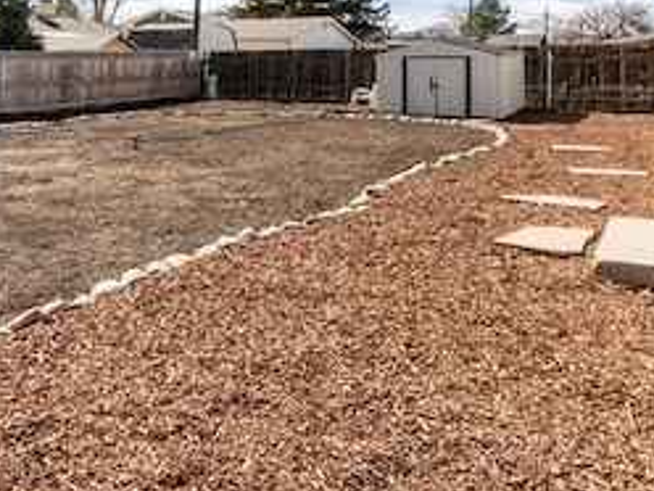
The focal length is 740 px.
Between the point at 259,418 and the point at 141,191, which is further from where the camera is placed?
the point at 141,191

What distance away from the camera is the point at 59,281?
474 centimetres

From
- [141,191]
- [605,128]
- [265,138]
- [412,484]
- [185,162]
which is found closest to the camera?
[412,484]

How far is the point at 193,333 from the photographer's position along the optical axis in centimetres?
385

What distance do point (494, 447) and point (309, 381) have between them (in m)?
0.83

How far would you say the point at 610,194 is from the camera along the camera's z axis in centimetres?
839

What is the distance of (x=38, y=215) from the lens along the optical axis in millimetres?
6742

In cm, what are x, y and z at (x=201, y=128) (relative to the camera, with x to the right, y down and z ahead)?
(-266, -242, 1491)

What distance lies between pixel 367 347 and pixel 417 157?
781 centimetres

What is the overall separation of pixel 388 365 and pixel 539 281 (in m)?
1.84

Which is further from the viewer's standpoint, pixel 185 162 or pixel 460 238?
pixel 185 162

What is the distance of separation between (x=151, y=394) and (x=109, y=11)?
40.3m

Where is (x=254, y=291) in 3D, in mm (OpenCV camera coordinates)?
(-478, 282, 4534)

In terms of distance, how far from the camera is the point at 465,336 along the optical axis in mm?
4054

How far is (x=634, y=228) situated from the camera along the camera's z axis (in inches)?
240

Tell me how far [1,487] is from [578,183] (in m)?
7.95

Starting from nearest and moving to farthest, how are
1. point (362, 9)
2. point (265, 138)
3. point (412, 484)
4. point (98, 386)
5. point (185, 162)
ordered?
point (412, 484), point (98, 386), point (185, 162), point (265, 138), point (362, 9)

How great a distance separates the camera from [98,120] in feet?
53.1

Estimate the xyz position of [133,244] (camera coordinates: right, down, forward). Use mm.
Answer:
(-1588, -12, 5758)

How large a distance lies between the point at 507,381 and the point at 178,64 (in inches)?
841

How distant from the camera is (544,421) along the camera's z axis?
319 cm

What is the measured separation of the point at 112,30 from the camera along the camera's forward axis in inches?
1420

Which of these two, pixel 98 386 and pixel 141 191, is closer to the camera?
pixel 98 386
